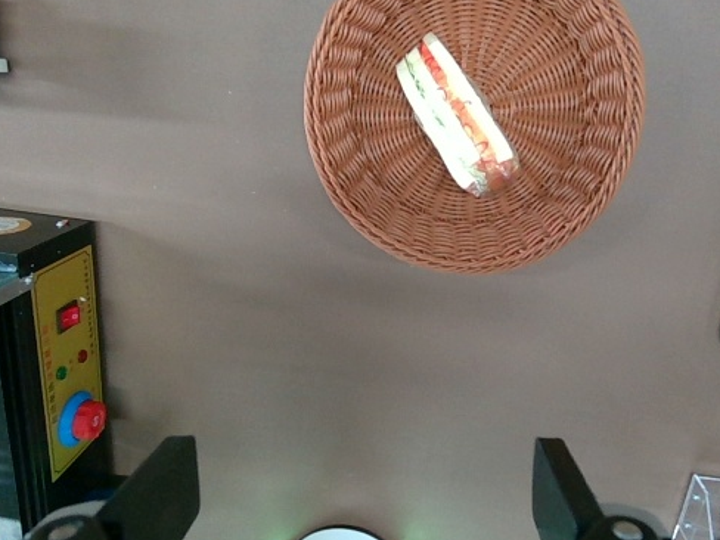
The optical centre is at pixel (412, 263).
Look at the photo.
Prompt: Determine the vector, in millimetres, from the camera's origin to the red button, with components along x right, y down, z forward.
Response: (-349, 56, 579)

Prompt: Locate the sandwich in 3D relative to the camera. Output x, y, z in millimetres, where the axes are x right, y down, z forward.
Response: (35, -117, 458)

